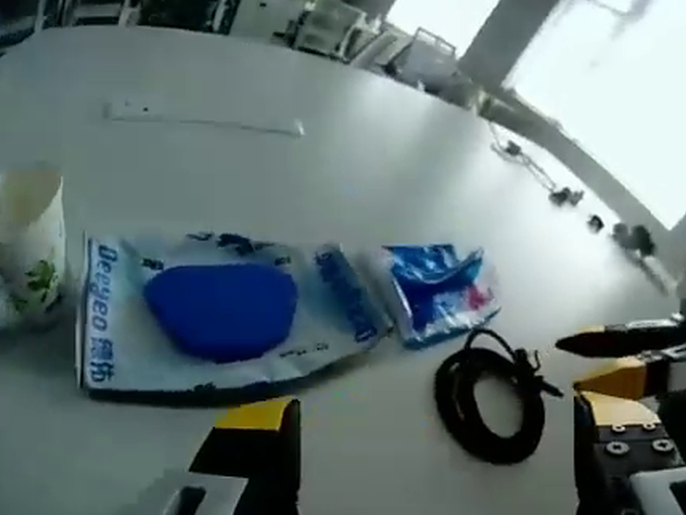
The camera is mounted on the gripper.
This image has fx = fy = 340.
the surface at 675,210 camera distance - 126.8cm
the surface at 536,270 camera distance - 45.2cm
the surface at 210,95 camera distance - 46.9cm
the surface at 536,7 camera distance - 196.6cm
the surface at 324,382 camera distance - 21.8cm
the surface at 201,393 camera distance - 18.2cm
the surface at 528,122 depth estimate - 214.1cm
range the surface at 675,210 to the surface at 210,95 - 228.2cm
